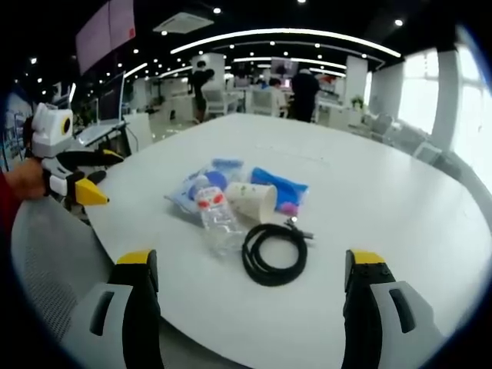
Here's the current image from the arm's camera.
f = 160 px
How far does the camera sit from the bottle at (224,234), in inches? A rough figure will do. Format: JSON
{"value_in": 9}
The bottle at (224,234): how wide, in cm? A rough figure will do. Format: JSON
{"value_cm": 5}
